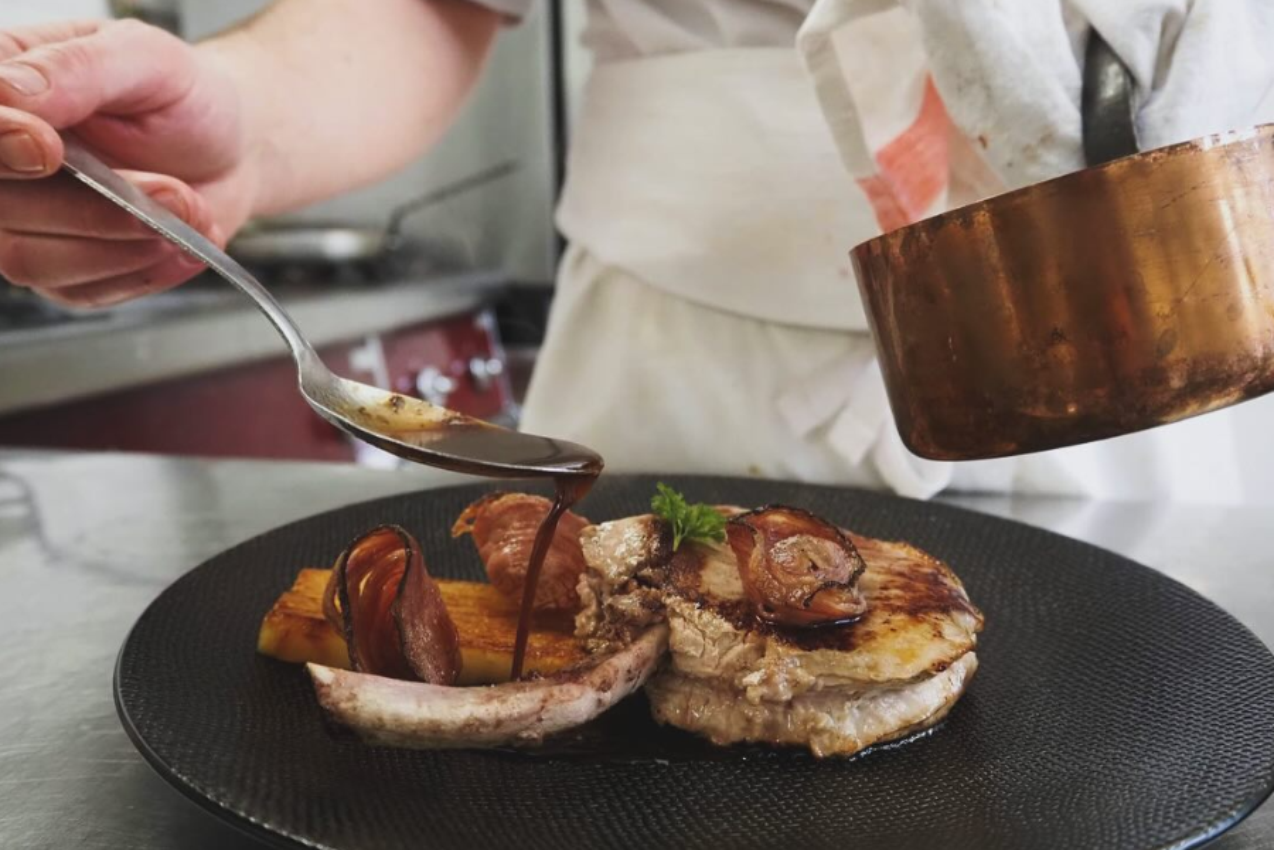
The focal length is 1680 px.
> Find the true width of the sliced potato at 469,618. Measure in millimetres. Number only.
27
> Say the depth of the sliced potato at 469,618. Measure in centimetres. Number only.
45.6
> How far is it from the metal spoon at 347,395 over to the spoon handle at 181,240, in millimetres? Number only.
63
